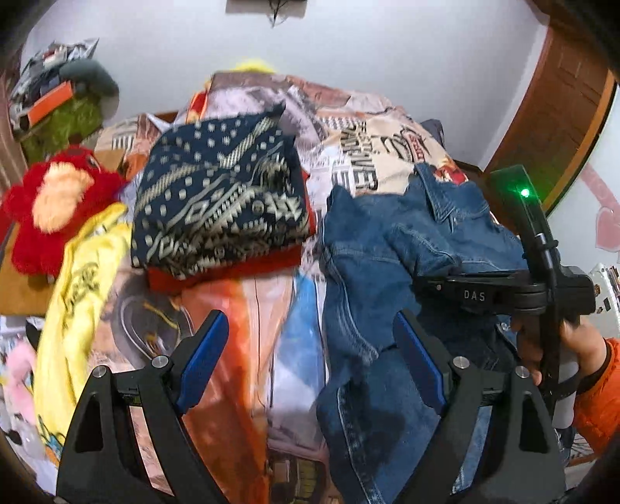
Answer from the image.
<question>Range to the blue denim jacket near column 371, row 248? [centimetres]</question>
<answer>~26.2 cm</answer>
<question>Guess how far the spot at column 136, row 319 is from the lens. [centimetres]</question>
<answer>~19.1 cm</answer>
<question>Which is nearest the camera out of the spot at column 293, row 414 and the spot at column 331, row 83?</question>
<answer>the spot at column 293, row 414</answer>
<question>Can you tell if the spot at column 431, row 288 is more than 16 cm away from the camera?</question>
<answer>yes</answer>
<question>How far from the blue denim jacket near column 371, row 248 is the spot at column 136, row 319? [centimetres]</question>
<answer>~26.9 cm</answer>
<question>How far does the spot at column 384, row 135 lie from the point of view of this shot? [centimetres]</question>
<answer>~52.1 cm</answer>
